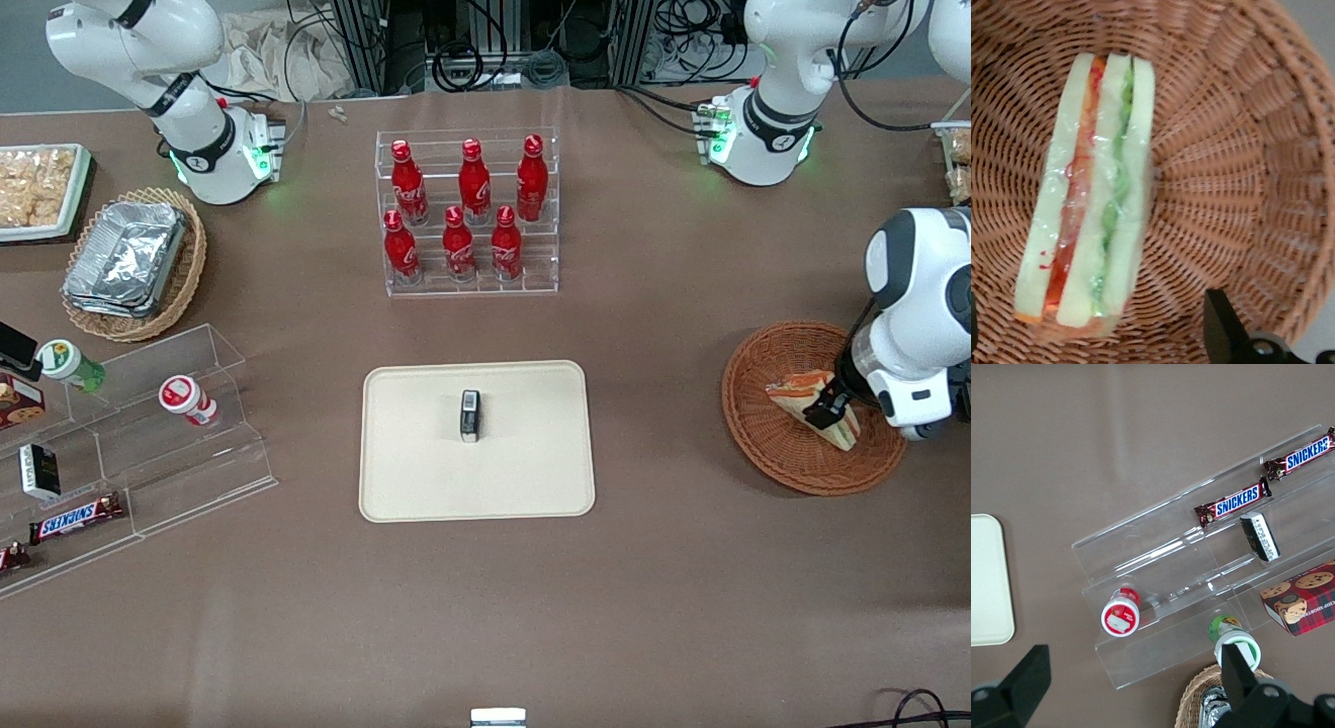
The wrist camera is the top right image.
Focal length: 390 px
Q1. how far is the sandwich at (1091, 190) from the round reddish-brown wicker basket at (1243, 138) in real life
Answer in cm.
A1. Around 11.5 centimetres.

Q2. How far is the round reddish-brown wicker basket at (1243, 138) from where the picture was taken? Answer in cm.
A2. Around 25.0 centimetres.

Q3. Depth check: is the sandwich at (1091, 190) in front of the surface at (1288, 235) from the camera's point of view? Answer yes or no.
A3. Yes.

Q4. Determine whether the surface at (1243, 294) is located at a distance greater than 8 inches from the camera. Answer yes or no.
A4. Yes.

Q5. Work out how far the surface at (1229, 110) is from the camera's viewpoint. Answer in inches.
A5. Around 9.7 inches.

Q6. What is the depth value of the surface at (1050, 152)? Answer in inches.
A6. Around 7.4 inches.

